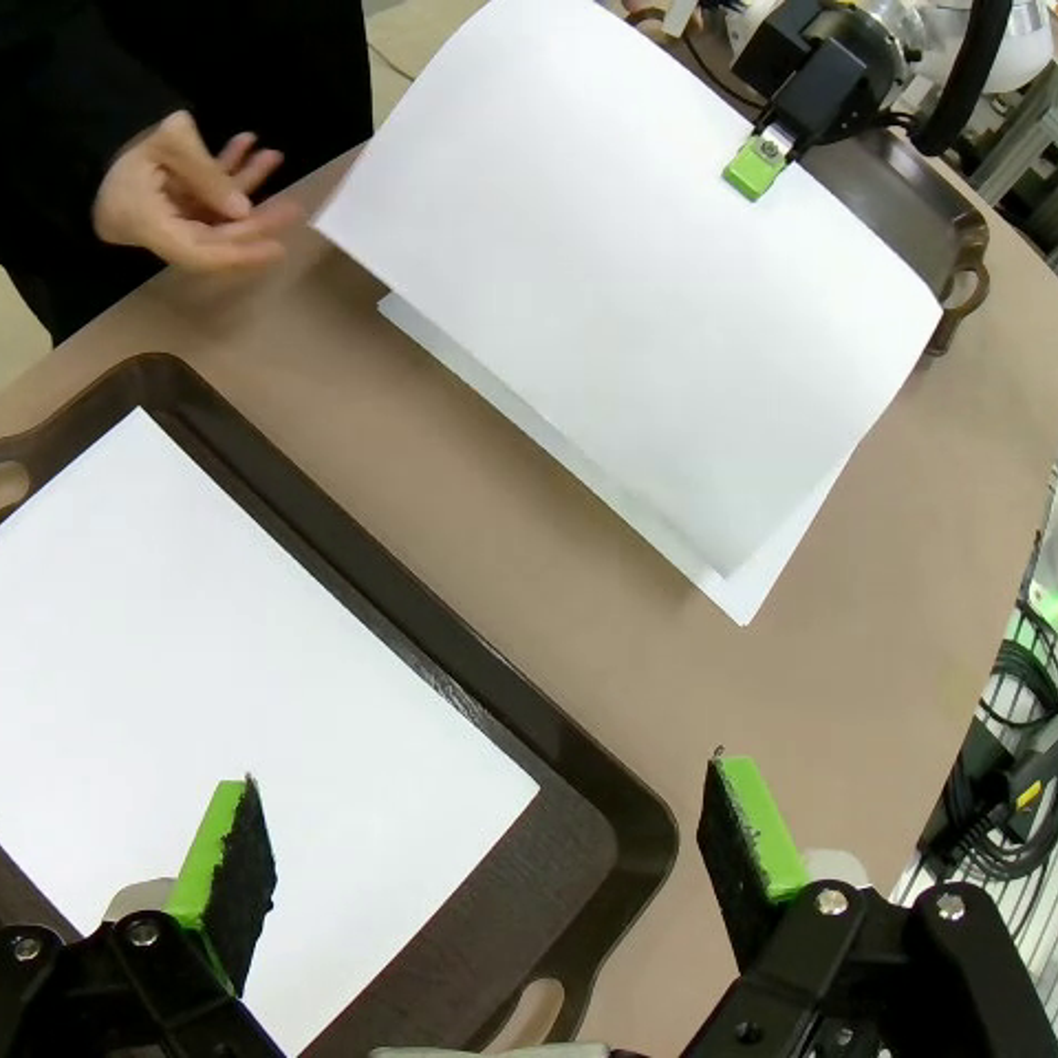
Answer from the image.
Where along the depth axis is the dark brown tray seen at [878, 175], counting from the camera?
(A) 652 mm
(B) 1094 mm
(A)
